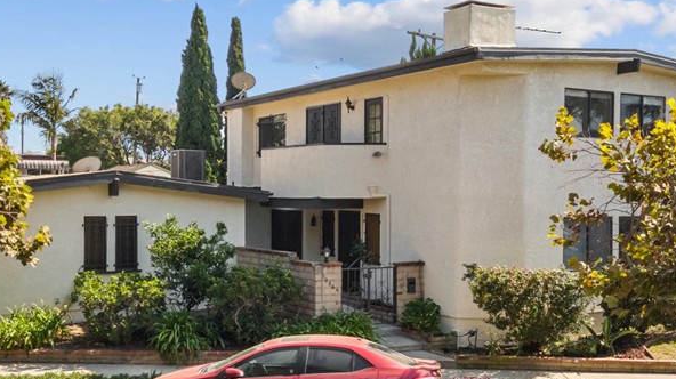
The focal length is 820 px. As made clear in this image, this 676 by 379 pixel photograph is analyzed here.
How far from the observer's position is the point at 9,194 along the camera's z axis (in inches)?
529

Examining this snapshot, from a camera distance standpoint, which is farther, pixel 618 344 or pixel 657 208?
pixel 618 344

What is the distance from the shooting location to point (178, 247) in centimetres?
1541

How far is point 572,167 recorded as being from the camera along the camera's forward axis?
54.2 feet

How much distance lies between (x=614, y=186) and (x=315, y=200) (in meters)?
9.61

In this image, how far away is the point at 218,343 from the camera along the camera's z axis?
14.7 metres

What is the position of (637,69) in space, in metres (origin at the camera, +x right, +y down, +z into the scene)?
(6.08, -2.44, 16.35)

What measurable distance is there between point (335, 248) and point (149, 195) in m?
5.31

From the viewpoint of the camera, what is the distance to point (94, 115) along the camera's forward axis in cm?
5464

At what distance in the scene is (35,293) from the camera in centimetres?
1658

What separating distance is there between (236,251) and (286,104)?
18.8 feet

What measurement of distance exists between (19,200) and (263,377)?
6.07 m

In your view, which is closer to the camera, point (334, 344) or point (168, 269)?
point (334, 344)

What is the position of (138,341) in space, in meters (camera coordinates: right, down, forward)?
(-3.64, 2.79, 15.02)

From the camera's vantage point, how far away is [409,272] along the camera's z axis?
658 inches

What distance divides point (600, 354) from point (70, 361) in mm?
9509

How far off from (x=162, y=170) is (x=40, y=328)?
69.9 ft

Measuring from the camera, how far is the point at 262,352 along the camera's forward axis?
10.0 m

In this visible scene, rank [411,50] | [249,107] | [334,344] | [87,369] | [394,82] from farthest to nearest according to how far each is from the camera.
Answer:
[411,50] > [249,107] > [394,82] > [87,369] > [334,344]

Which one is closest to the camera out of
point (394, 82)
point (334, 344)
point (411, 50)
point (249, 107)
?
point (334, 344)

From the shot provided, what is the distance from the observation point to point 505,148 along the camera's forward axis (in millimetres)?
15982

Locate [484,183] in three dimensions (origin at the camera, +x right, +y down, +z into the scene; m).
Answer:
(2.91, -0.12, 16.03)

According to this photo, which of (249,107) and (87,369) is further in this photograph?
(249,107)
